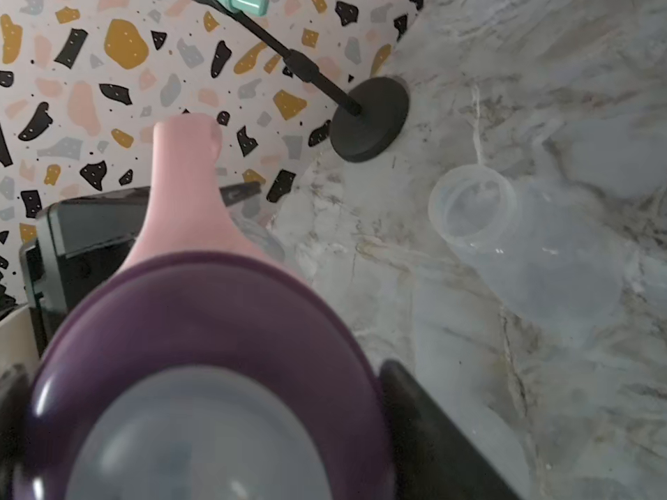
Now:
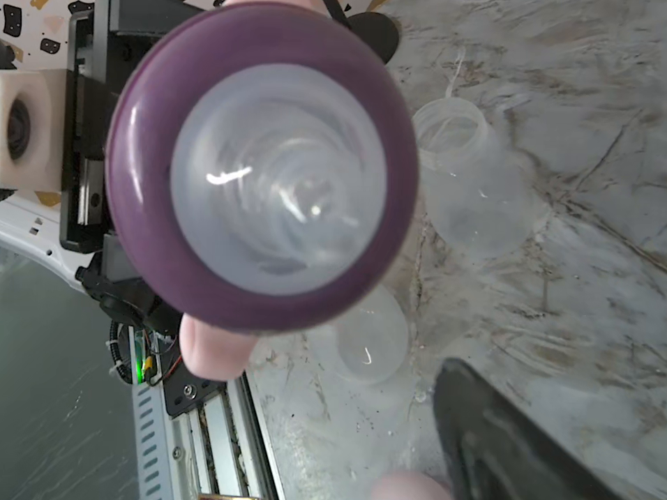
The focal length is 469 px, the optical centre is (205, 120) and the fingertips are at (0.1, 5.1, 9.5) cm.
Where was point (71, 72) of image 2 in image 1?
[34, 309]
